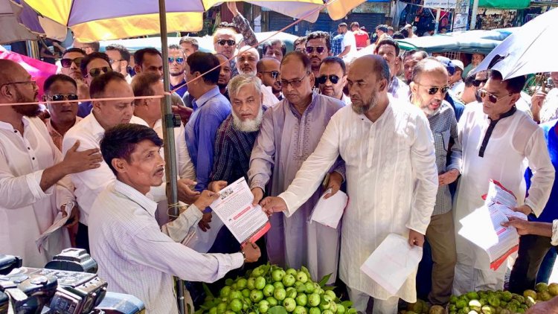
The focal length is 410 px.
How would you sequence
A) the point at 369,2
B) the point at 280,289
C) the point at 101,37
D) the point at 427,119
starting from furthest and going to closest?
the point at 369,2, the point at 101,37, the point at 427,119, the point at 280,289

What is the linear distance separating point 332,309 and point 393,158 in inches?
40.1

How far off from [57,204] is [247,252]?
1.42 m

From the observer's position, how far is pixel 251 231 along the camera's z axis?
2.33 meters

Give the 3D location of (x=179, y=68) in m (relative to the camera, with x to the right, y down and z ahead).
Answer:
(-1.32, -1.18, 5.47)

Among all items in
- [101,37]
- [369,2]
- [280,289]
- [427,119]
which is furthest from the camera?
[369,2]

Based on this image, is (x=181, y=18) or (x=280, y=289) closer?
(x=280, y=289)

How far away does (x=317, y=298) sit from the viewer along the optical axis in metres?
2.42

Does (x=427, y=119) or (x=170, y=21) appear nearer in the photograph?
(x=427, y=119)

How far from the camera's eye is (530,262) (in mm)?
3133

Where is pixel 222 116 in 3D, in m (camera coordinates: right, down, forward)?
(-0.44, -0.32, 3.23)

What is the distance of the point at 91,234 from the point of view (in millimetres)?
1898

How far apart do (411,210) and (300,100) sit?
1074mm

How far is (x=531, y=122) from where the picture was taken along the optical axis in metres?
2.80

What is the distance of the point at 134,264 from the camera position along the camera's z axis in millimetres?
1889

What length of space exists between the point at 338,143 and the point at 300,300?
104 cm

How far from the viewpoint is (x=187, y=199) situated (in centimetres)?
259

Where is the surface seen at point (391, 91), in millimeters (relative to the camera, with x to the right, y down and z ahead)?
(1093, -631, 3984)

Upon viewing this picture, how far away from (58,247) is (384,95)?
93.8 inches

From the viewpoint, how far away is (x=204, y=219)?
287 centimetres

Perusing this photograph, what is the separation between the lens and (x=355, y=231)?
286 centimetres

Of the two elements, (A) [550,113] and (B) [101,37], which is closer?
(A) [550,113]

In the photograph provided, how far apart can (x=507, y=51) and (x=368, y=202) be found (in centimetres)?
128
